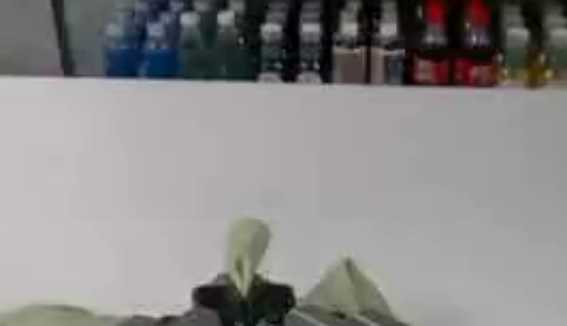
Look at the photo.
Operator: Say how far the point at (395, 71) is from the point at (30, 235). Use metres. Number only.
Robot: 0.997
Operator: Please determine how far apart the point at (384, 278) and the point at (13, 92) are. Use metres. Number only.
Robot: 0.351
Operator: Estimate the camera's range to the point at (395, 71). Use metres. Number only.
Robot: 1.297
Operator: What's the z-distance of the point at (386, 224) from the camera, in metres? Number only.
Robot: 0.391
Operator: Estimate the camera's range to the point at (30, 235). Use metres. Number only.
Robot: 0.383
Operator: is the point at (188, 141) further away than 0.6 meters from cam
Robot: No
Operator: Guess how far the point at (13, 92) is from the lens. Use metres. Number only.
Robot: 0.551
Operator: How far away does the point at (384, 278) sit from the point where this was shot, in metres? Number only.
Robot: 0.352
